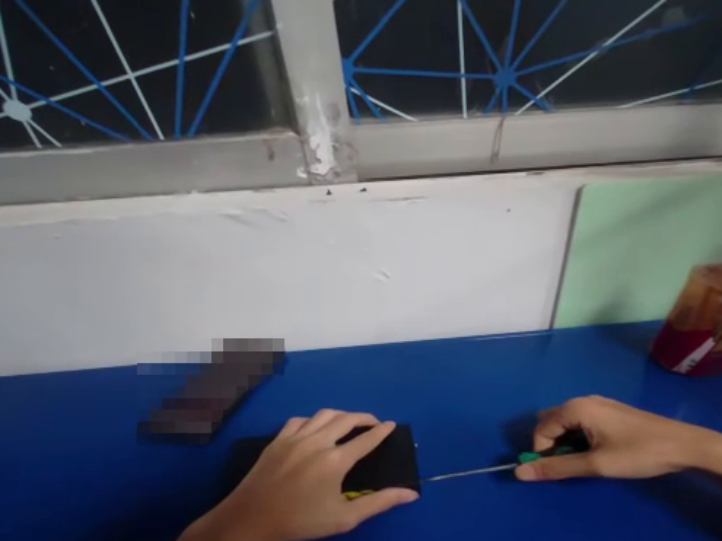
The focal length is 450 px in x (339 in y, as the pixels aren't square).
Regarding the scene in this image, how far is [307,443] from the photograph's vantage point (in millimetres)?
319

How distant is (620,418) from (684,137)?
439 mm

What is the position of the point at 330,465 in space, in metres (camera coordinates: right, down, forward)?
(-0.021, 0.177, 0.299)

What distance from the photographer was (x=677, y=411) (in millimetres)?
470

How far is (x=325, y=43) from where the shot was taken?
1.360 feet

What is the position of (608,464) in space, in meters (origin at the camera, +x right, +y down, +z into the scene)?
(0.160, 0.167, 0.271)

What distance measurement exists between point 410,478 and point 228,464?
15.3 cm

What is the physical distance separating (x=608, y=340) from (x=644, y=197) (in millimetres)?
211

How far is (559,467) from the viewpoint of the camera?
0.291m

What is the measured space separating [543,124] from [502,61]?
0.316 feet

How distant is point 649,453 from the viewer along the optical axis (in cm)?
26.6

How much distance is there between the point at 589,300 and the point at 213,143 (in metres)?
0.478

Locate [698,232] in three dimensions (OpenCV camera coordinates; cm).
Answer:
(36.5, -5.4, 46.4)

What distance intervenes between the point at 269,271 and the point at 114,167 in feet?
0.696

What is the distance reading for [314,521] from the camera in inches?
11.00

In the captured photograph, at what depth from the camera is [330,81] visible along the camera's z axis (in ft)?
1.427

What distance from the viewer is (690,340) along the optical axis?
0.404 meters

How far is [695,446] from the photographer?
10.18 inches
